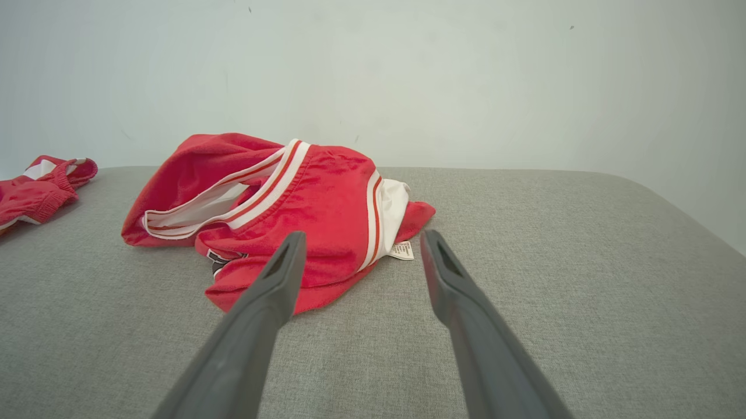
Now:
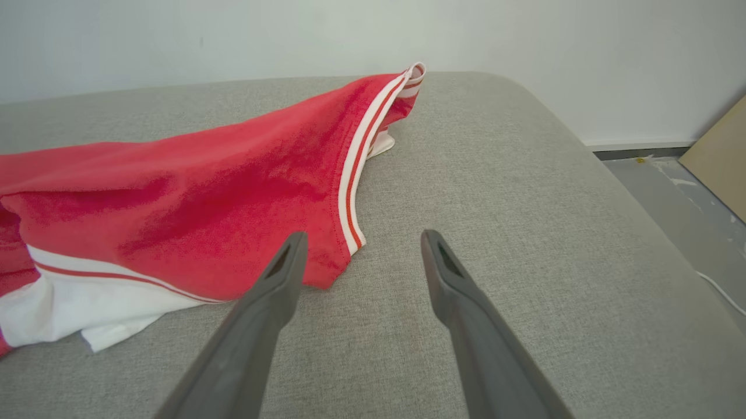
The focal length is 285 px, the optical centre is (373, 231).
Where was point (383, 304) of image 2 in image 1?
[552, 343]
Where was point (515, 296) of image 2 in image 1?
[685, 360]
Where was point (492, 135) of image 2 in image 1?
[628, 222]
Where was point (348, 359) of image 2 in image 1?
hidden
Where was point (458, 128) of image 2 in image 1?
[593, 213]
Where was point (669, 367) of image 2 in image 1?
out of view
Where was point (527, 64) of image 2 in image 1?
[643, 170]
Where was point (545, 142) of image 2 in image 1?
[684, 233]
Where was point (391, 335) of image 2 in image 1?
[564, 371]
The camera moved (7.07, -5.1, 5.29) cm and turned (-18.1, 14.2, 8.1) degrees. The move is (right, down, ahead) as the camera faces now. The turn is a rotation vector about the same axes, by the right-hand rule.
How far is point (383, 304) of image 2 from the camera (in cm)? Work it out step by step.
Same point in image 1: (552, 343)
Lens distortion: small
Without the rotation = (552, 343) rotated by (18.1, -14.2, -8.1) degrees = (464, 224)
Shift in x = 464 - 383 = 81 px
Pixels from centre = 464 - 373 = 91 px
Depth = (focal length · move right - pixels from centre · move ahead) / shift = (285 · 7.07 - 91 · 5.29) / 81 = (2014.95 - 481.39) / 81 = 1533.56 / 81 = 18.9 cm
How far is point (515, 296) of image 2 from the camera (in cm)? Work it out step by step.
Same point in image 1: (685, 360)
Lens distortion: too large to triangulate
Depth ≈ 19.3 cm
